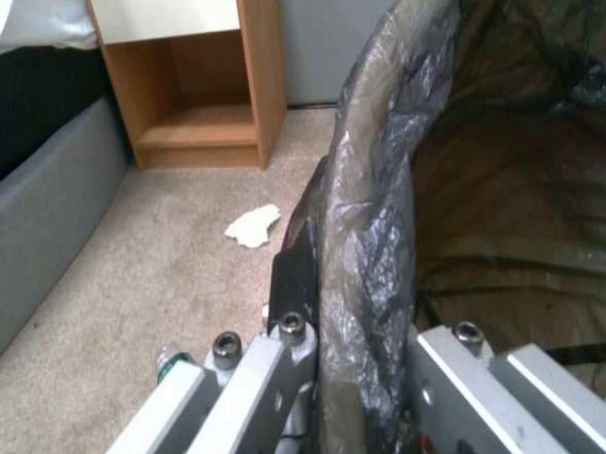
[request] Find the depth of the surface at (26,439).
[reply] approximately 47.3 cm
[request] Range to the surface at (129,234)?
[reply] approximately 77.8 cm
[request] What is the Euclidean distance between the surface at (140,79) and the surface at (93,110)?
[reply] approximately 19.4 cm
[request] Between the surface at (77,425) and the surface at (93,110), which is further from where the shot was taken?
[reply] the surface at (93,110)
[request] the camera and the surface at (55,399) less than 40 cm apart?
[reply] no
